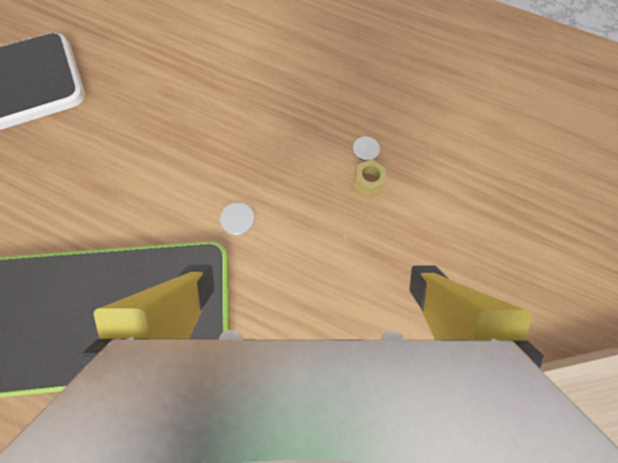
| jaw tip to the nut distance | 0.119m |
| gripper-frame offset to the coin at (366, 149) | right 0.039m, up 0.044m, forward 0.120m |
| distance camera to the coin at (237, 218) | 0.197m |
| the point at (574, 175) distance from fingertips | 0.224m |
